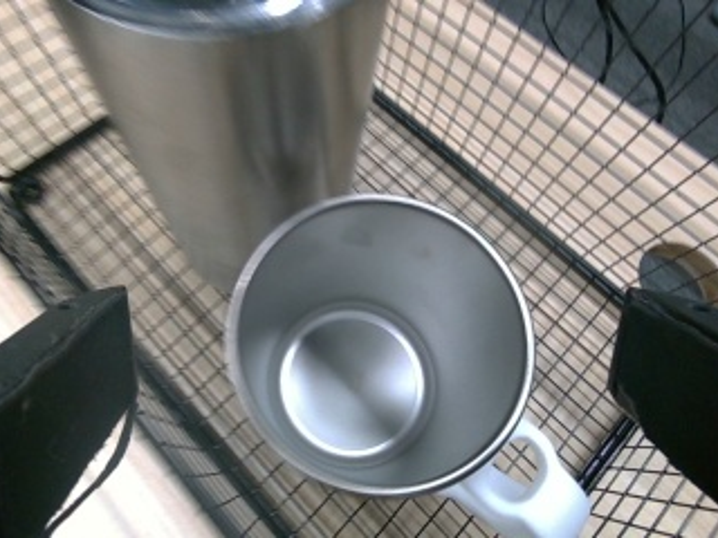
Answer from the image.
**Based on this photo, what's the distance between the spot at [59, 144] and the spot at [223, 453]? In inches, please.**
7.8

**Need to know the nearer one: the spot at [30, 99] or the spot at [689, 492].**
spot at [689, 492]

**How far is the spot at [225, 436] away from the spot at [689, 492]? In inches, please.**
8.7

**Depth reading at the spot at [225, 436]? In inches, please.**
8.8

**What's the depth to the spot at [223, 453]? In inches, please.**
8.7

**What's the camera's distance to the spot at [59, 144]? In inches, please.**
10.6

**What's the distance from my viewpoint to the spot at [499, 133]? In inches, please.**
12.1

